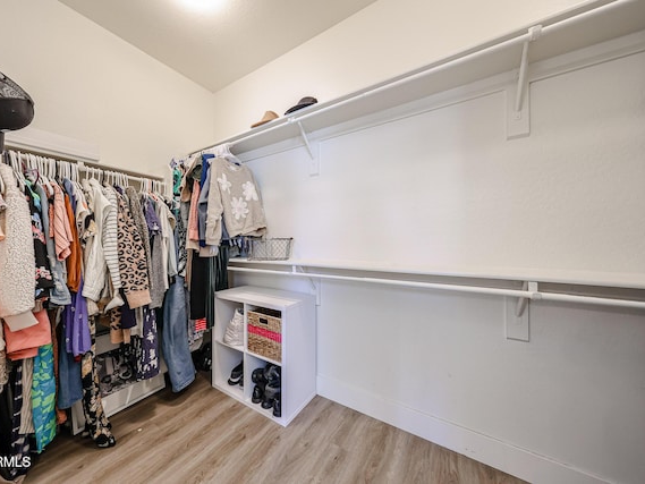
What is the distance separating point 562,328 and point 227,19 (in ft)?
8.38

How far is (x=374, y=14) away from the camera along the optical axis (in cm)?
148

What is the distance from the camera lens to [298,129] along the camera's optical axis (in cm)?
164

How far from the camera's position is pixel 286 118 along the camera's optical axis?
150cm

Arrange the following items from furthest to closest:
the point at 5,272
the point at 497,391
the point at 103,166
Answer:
the point at 103,166, the point at 497,391, the point at 5,272

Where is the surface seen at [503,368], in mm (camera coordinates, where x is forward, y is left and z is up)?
(1201, -867, -614)

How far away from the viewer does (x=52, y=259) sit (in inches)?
43.4

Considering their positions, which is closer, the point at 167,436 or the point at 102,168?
the point at 167,436

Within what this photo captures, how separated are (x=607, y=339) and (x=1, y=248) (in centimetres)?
254

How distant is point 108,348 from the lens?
5.04ft

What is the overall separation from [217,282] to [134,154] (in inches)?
45.8

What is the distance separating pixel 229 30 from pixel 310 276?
180 centimetres

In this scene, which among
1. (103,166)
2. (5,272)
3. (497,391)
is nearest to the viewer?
(5,272)

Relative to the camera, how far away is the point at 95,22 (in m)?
1.55

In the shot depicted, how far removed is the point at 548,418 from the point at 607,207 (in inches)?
37.2

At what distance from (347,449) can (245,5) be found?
8.76 ft

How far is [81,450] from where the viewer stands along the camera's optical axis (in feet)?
4.00

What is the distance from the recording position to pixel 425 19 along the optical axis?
4.41 ft

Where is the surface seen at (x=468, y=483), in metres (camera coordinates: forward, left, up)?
(1.13, -0.66, -1.10)

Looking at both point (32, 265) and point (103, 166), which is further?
point (103, 166)

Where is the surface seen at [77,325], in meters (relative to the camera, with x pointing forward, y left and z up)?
(1.16, 1.26, -0.43)

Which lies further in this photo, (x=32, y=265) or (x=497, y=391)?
(x=497, y=391)

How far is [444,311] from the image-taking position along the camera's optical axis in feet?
4.37
